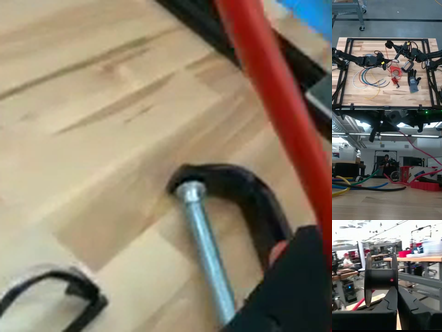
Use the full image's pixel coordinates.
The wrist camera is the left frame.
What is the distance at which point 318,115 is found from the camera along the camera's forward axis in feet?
1.725

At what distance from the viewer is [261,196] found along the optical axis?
0.417m

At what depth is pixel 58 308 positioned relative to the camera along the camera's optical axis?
12.46 inches

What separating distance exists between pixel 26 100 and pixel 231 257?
0.169 metres

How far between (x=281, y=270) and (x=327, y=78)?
0.513 metres

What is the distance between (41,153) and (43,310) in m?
0.108

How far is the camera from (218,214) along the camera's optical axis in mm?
408

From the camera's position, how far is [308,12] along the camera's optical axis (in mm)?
2862

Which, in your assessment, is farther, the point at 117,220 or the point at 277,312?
the point at 117,220

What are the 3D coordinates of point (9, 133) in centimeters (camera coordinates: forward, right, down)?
(38.5, -9.3, -2.0)

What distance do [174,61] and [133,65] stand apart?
4.5 centimetres

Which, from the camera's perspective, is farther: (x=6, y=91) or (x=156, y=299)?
(x=6, y=91)

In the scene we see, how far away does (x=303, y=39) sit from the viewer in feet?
2.113

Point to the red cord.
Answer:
[262, 70]

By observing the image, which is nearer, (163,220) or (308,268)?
(308,268)

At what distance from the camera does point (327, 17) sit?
2.895 meters

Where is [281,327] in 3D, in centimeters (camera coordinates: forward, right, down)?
(6.6, 1.3, 1.8)

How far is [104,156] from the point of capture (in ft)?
1.325
